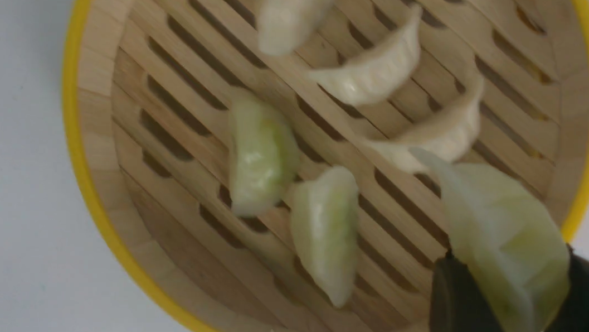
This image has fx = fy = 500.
The spot at (515,267) lies at roughly 10.0 cm from the camera.
The spot at (258,239) has a depth from the camera of 24.4 cm.
The range from the camera to the spot at (122,318) is 28.0 cm.
Of the spot at (516,194) and the spot at (277,54), the camera is closer to the spot at (516,194).
